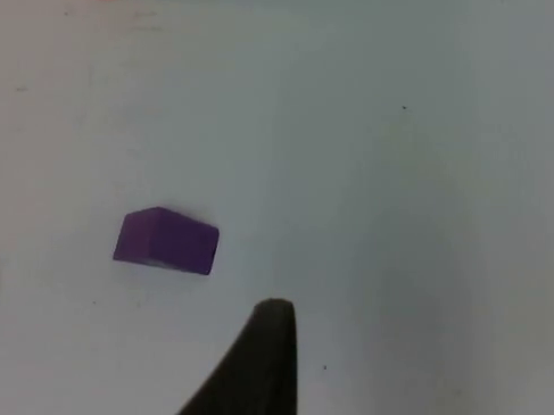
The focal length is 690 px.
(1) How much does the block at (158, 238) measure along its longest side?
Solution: 2.3 in
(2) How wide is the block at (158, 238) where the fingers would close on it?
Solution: 1.2 in
